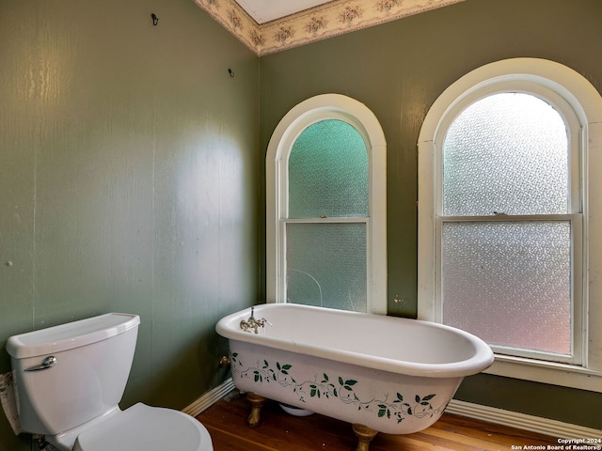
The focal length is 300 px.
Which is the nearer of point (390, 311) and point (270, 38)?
point (390, 311)

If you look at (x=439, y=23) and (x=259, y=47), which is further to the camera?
(x=259, y=47)

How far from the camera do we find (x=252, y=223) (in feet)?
7.61

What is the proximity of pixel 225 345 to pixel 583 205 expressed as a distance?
2256 millimetres

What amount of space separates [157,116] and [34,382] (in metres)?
1.24

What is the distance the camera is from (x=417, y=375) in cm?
120

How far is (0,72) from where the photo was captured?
3.35ft

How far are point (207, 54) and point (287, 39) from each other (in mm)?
695

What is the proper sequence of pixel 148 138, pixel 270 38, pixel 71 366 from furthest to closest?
1. pixel 270 38
2. pixel 148 138
3. pixel 71 366

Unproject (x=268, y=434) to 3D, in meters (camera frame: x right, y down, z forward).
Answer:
(-0.17, 1.12, 1.61)

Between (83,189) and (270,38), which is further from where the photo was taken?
(270,38)

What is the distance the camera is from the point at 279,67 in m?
2.32

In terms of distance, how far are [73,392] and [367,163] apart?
6.30 ft

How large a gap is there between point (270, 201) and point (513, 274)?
1646 mm

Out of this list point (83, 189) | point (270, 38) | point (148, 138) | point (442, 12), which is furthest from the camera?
point (270, 38)

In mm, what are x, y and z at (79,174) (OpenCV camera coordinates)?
(-916, -212, 1245)

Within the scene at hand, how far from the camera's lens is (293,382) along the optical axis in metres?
1.53

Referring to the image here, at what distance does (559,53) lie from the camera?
5.25ft

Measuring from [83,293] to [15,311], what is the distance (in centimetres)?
22

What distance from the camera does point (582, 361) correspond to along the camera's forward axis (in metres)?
1.58

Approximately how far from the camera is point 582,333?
5.22ft

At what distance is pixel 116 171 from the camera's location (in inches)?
54.5

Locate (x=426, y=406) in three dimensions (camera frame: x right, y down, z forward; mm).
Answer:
(533, 769, 1278)
